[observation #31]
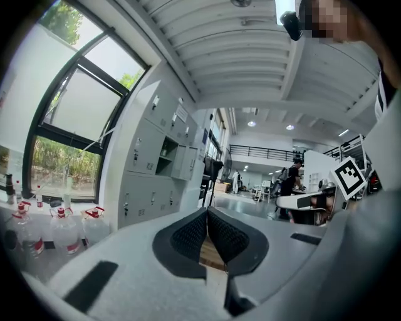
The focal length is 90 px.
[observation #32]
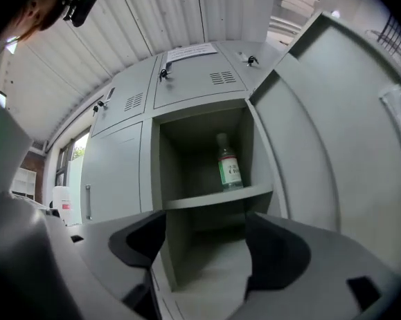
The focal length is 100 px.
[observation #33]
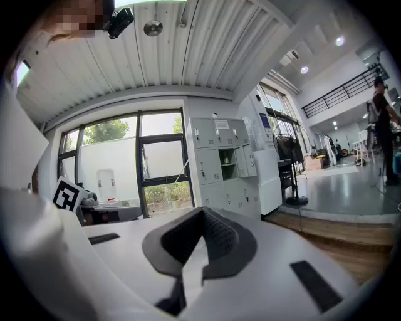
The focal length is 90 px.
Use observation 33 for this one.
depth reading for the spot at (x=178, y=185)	1.73 m
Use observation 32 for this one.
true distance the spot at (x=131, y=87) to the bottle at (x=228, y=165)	0.46 m
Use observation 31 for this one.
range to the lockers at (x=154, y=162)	0.85 m
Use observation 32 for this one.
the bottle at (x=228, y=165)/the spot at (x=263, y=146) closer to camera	the spot at (x=263, y=146)
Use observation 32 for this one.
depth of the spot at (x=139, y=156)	0.22 m
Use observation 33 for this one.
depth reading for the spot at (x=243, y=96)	1.90 m
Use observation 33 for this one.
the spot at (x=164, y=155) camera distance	1.79 m
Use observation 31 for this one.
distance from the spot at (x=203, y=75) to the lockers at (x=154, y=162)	1.93 m
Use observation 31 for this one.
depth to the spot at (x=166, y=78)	1.24 m
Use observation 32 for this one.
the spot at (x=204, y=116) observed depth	0.28 m
